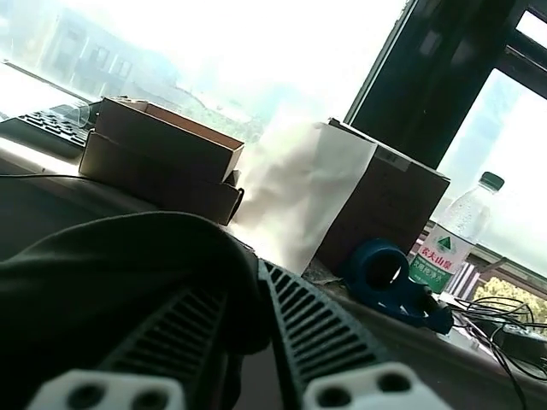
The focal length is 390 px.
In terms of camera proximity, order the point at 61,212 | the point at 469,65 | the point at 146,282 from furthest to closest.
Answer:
the point at 469,65 → the point at 61,212 → the point at 146,282

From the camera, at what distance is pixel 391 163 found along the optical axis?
0.589m

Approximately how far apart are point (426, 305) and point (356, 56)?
0.526 metres

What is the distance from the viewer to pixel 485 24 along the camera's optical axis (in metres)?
0.684

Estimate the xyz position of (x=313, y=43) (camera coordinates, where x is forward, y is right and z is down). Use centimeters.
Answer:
(83.1, 9.2, -33.6)

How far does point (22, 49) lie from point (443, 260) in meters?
0.957

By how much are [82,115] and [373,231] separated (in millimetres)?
533

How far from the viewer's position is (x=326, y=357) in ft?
0.287

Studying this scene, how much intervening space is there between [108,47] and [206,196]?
1.703ft

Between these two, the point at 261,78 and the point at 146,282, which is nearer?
the point at 146,282

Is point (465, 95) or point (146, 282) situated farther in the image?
point (465, 95)

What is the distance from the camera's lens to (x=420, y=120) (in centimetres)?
71.9

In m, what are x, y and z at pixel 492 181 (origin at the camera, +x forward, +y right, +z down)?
(0.621, 0.355, -0.030)

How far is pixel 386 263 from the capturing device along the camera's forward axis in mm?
611

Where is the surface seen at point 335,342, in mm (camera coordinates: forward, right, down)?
(92, 15, 33)

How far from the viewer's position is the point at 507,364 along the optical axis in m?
0.577

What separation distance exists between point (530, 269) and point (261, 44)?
81.8cm

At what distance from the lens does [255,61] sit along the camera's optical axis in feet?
2.809

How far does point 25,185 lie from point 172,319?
1.614 feet

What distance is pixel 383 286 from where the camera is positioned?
23.96 inches

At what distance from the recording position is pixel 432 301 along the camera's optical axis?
0.593m

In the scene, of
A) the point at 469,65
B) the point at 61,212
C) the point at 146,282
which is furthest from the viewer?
the point at 469,65

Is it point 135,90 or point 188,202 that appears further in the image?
point 135,90
